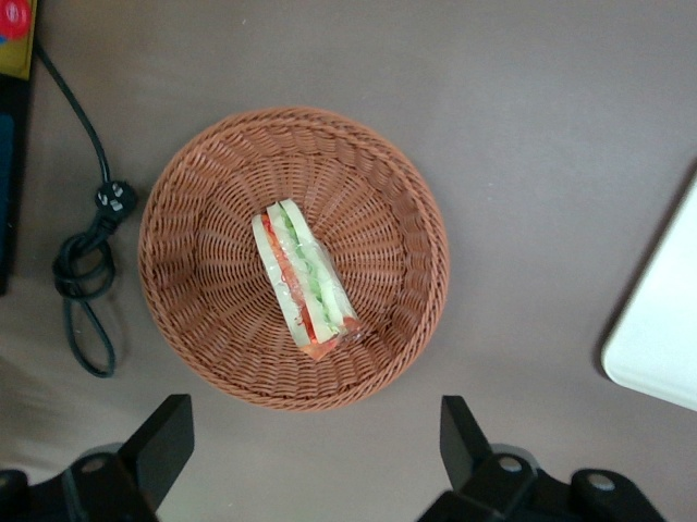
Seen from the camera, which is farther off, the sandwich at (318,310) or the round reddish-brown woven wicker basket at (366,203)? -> The round reddish-brown woven wicker basket.
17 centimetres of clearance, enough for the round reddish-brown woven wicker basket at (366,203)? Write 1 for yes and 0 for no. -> 0
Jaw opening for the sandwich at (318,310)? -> Approx. 5.4 centimetres.
